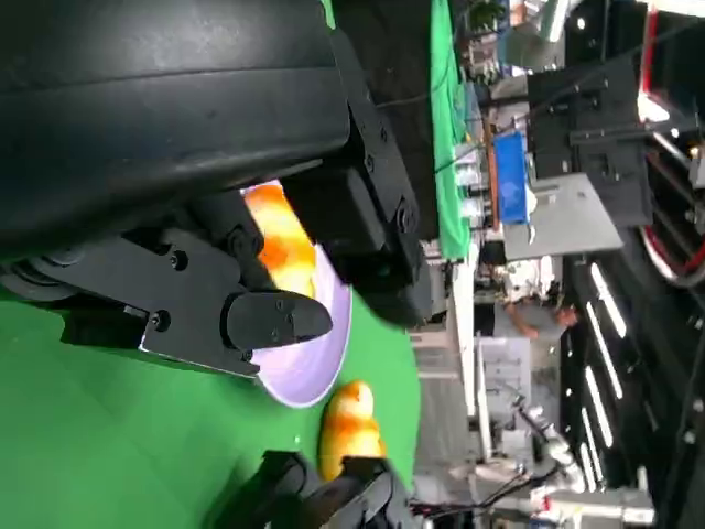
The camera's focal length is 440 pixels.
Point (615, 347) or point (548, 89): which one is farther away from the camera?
Point (615, 347) is further.

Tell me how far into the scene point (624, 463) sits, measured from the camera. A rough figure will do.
Maybe 4.9 meters.

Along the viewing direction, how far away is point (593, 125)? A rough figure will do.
2.4 meters.

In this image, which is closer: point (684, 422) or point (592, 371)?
Pretty sure it's point (684, 422).

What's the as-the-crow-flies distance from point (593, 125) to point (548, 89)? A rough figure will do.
Roughly 0.3 meters.

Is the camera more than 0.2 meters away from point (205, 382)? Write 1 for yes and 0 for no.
1

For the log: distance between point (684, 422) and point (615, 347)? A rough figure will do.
Around 1.0 meters, point to point.

